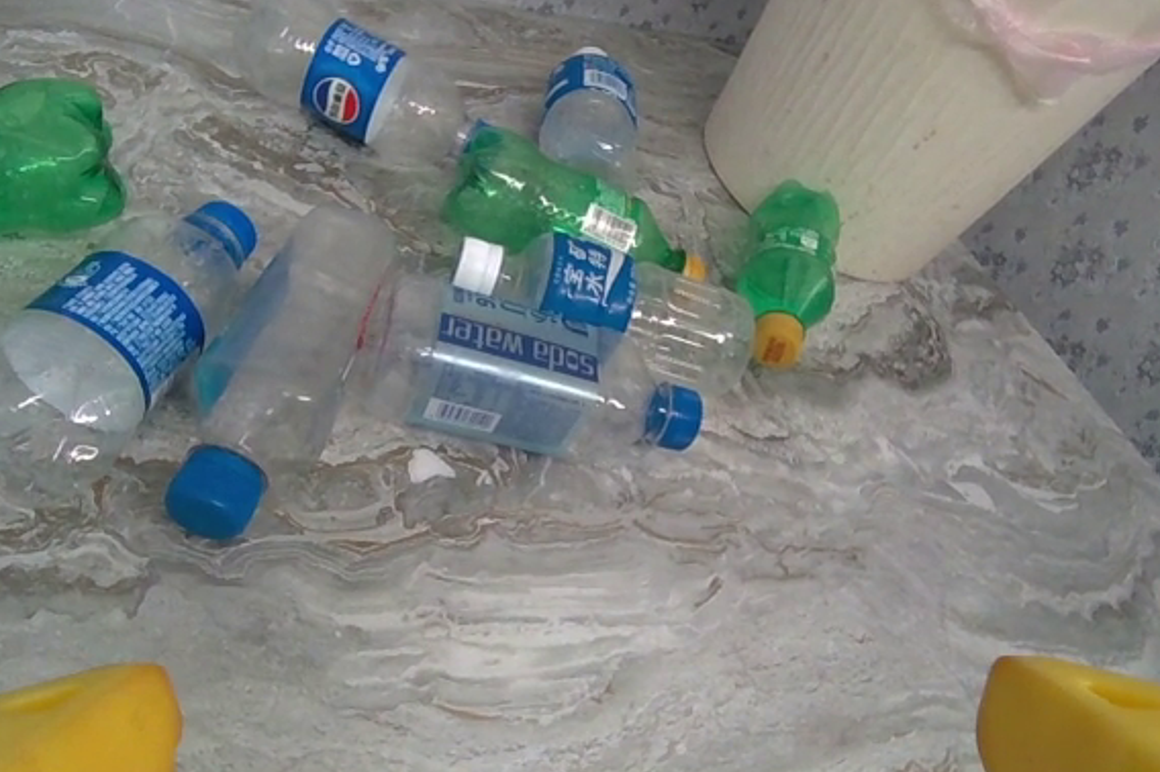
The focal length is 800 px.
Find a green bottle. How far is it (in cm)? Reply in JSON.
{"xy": [11, 160], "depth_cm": 31.1}
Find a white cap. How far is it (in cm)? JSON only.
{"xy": [478, 260], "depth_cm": 40.1}
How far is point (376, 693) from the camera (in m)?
0.302
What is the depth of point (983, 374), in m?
0.613
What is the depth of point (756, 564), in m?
0.411
